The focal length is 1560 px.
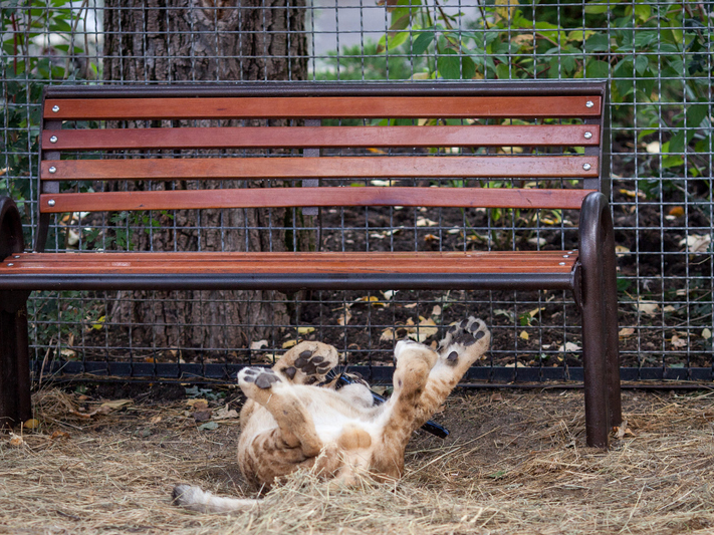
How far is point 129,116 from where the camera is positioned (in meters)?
7.07

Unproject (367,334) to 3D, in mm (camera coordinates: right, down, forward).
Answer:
(56, 376, 8719)

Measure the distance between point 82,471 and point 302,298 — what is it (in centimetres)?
363

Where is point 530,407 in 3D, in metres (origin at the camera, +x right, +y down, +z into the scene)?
(0.80, 0.64, 7.20)

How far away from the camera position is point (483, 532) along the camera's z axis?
14.0 ft

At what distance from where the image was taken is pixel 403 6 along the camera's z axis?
7473mm

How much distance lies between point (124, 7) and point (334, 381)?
2.42 metres

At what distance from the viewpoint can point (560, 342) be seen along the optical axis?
852 centimetres

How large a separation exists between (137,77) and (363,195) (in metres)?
2.04

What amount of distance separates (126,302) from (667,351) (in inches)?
118

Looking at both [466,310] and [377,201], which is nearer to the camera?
[377,201]

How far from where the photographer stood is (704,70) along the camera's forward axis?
7696 millimetres

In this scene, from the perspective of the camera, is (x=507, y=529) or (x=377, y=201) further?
(x=377, y=201)

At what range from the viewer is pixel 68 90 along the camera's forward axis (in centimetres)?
705

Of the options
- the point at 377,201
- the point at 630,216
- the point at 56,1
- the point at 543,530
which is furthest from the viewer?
the point at 630,216

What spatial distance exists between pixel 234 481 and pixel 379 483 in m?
0.92

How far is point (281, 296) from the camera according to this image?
348 inches

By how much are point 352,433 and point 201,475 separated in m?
0.90

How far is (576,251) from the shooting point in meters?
5.98

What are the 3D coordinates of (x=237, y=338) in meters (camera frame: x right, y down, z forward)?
(-0.65, 0.39, 8.52)

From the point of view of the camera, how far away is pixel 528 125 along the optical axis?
22.4 feet

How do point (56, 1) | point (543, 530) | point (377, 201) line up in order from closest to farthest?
point (543, 530)
point (377, 201)
point (56, 1)

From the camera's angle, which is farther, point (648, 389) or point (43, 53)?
point (43, 53)
